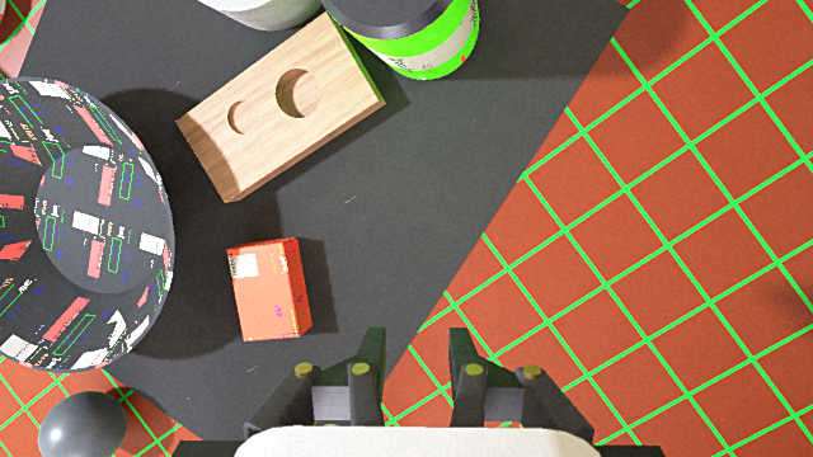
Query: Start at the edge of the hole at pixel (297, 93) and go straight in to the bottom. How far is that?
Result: 0.010 m
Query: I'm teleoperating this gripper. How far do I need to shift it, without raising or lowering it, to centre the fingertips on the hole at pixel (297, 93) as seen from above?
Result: 0.142 m
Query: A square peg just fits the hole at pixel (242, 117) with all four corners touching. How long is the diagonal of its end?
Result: 0.022 m
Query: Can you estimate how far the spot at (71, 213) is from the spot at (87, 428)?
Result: 0.157 m
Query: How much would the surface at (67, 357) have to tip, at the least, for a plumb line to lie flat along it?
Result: 36°
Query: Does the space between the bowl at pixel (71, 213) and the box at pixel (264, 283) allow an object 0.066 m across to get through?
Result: no
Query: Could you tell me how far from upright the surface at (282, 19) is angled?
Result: 0°
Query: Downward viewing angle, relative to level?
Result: 77°
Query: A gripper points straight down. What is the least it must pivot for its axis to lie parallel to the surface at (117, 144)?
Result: 40°
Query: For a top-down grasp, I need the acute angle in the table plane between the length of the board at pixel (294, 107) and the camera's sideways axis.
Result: 31°
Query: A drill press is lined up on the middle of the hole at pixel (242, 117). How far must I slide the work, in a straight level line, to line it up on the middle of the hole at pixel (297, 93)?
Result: 0.042 m
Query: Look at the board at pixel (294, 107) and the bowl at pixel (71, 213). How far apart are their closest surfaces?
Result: 0.027 m
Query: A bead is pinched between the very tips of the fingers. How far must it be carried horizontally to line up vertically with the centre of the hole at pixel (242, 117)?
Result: 0.165 m
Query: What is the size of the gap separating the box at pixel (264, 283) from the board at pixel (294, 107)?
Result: 0.031 m
